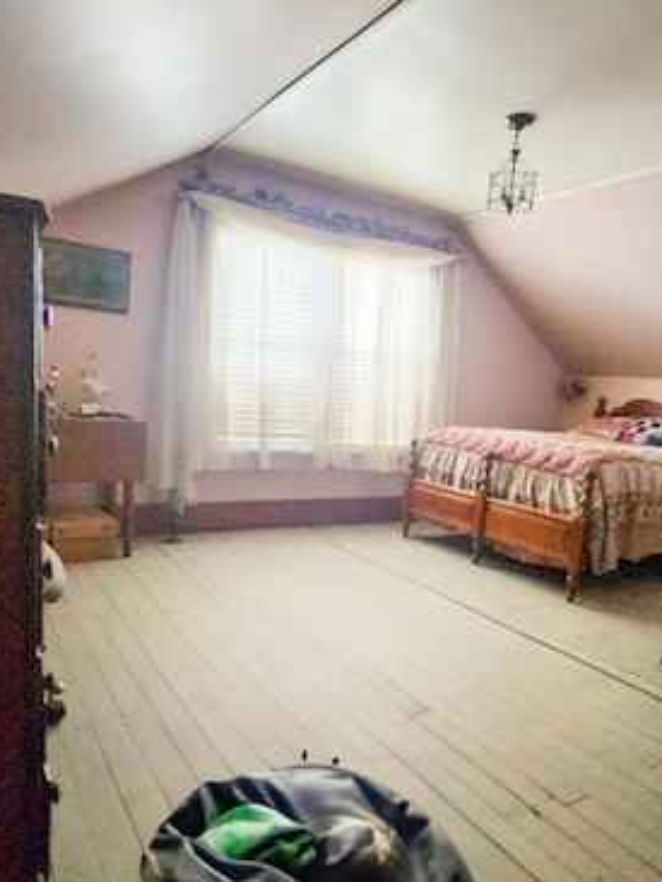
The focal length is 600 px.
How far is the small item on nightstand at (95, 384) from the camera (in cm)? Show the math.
Opposite edges: (93, 354), (93, 415)
Actual size: about 37.1 cm
Size in the image = 415 - 354 = 61 px
Depth = focal length * actual size / size in the image = 600 * 37.1 / 61 = 364.9 cm
